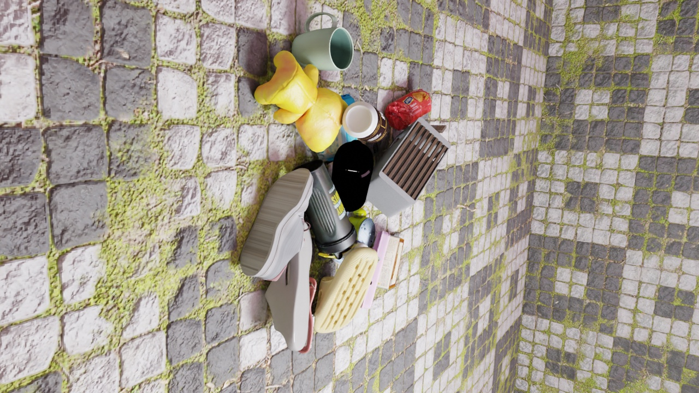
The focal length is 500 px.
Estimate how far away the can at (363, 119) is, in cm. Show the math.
Edges: (342, 125), (389, 126)
Real span parallel to the image plane: about 9.7 cm
Apparent span = sqrt((389 - 342)^2 + (126 - 125)^2) = 47 px
Depth = focal length * real span / apparent span = 500 * 9.7 / 47 = 103.2 cm
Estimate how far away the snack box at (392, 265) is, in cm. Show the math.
Edges: (398, 237), (385, 288)
Real span parallel to the image plane: about 14.8 cm
Apparent span = sqrt((398 - 385)^2 + (288 - 237)^2) = 53 px
Depth = focal length * real span / apparent span = 500 * 14.8 / 53 = 139.6 cm
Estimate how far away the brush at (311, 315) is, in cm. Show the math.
Edges: (314, 279), (304, 353)
Real span parallel to the image plane: about 17.1 cm
Apparent span = sqrt((314 - 304)^2 + (353 - 279)^2) = 75 px
Depth = focal length * real span / apparent span = 500 * 17.1 / 75 = 114.0 cm
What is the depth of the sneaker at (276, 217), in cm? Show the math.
Edges: (306, 168), (258, 278)
Real span parallel to the image plane: about 23.6 cm
Apparent span = sqrt((306 - 258)^2 + (278 - 168)^2) = 120 px
Depth = focal length * real span / apparent span = 500 * 23.6 / 120 = 98.3 cm
